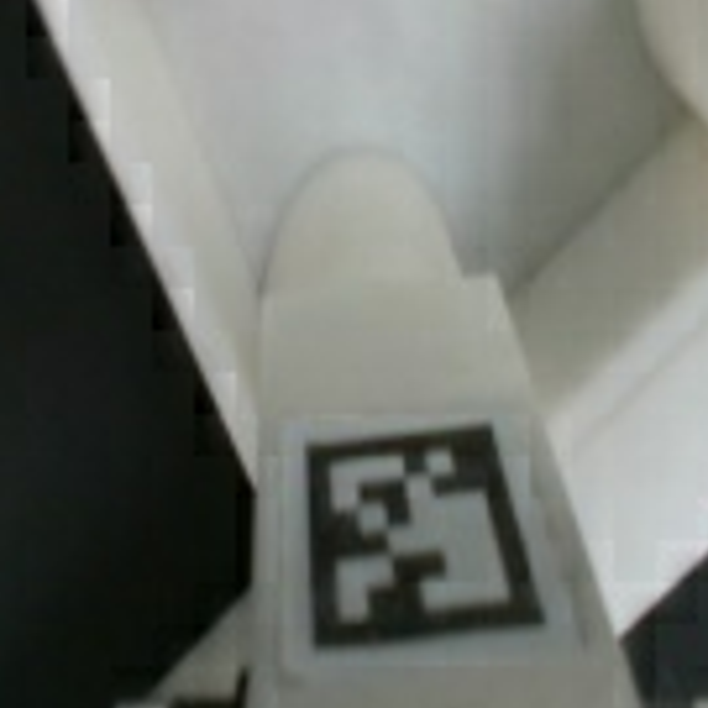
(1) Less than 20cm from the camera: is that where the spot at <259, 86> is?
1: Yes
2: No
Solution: 1
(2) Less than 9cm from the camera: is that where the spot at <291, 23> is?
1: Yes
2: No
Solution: 2
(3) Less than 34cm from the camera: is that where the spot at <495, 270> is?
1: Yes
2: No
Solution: 1
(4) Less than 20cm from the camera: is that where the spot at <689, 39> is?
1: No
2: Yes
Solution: 2
